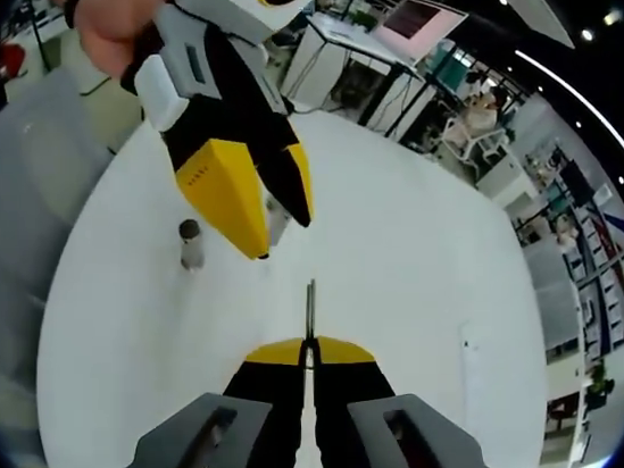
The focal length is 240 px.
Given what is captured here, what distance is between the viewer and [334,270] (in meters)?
0.29

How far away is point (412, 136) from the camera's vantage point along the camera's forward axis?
2.07 metres

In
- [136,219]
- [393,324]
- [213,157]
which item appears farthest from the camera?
[393,324]

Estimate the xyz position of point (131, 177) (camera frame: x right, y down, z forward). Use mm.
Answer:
(-230, -72, 238)

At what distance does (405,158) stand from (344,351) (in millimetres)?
545

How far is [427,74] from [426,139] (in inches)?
31.42

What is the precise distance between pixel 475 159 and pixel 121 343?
3983 mm

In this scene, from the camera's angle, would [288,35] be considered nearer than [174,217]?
No

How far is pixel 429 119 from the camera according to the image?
189.5 centimetres

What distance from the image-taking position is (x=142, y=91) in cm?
6.6

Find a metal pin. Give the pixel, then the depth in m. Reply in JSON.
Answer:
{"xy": [279, 223], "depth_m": 0.240}

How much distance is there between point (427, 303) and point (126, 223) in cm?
42.1

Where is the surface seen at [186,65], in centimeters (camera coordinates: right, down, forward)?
(-4.9, -6.8, 6.9)

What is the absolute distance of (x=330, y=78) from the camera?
1641mm

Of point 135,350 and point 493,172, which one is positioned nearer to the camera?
point 135,350

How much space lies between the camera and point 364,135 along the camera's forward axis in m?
0.51

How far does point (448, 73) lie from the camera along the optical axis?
47.42 inches

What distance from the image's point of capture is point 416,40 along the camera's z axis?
1.464 ft

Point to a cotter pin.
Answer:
(312, 311)
